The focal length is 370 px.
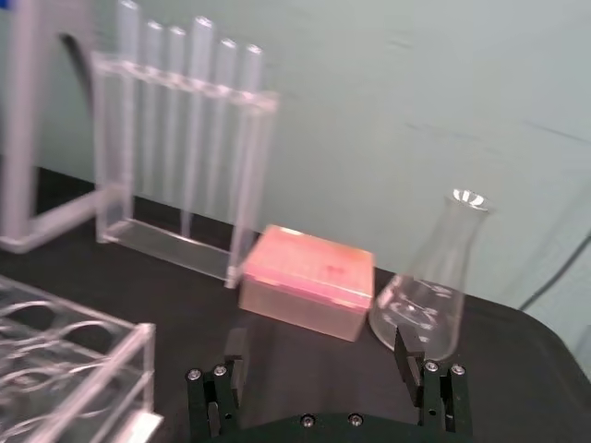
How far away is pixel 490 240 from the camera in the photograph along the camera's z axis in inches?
29.11

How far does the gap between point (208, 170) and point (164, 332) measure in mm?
532

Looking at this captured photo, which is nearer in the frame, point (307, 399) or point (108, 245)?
point (307, 399)

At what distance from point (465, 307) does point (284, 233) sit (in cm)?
23.7

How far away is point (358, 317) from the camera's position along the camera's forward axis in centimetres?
31.9

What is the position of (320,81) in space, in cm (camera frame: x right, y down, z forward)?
(4.8, -25.9, 66.9)

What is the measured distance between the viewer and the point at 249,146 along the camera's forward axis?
311mm

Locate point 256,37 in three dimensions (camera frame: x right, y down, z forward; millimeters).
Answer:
(-70, -338, 660)

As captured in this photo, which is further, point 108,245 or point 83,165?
point 83,165

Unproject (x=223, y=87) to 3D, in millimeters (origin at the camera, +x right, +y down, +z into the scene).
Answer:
(-61, -115, 308)

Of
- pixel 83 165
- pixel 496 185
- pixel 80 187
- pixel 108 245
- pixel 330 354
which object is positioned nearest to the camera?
pixel 330 354

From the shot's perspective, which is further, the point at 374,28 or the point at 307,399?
the point at 374,28

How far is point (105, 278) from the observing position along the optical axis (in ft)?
1.115

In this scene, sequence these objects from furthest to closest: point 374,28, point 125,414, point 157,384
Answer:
point 374,28
point 157,384
point 125,414

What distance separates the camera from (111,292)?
0.326 m

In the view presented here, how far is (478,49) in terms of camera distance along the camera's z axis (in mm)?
602

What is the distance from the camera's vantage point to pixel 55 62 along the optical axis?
29.85 inches

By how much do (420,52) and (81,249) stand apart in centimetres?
59.4

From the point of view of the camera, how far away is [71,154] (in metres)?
0.849

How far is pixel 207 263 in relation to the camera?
0.385 metres

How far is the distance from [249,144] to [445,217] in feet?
0.584

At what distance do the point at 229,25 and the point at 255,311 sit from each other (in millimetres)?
552

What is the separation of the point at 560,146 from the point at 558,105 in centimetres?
7.2
